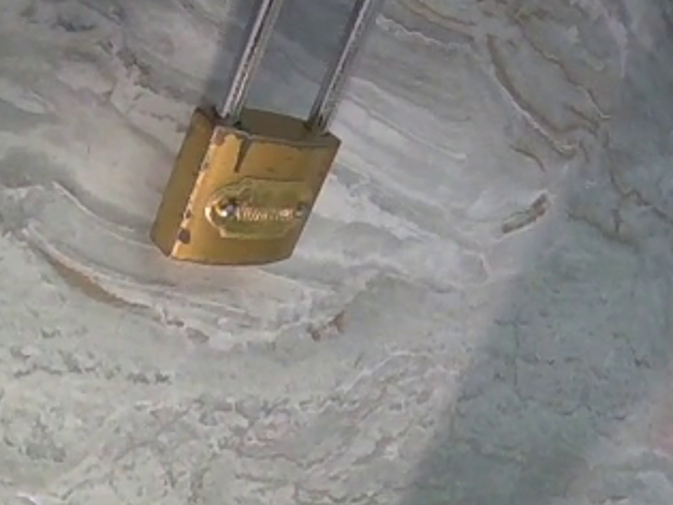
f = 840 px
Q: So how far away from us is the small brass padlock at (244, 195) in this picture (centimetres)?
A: 14.5
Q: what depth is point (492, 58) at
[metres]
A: 0.231
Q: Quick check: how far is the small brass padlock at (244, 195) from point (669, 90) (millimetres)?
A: 213
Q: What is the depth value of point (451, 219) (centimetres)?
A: 22.2
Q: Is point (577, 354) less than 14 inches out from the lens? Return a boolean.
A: true
